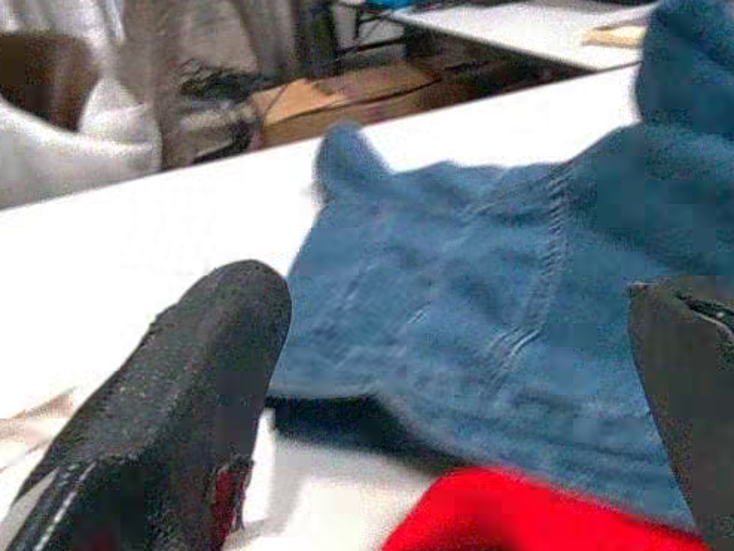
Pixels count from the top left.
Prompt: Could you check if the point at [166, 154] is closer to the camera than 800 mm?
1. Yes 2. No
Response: 2

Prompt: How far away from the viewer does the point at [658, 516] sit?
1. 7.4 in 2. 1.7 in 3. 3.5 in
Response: 1

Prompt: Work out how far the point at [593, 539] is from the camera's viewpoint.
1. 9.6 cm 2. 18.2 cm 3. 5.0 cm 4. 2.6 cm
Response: 2

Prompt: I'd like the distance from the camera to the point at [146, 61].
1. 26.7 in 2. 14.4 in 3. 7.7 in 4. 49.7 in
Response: 4

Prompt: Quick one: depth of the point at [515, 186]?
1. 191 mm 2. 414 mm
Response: 2

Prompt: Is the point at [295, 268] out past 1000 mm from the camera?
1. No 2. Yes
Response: 1

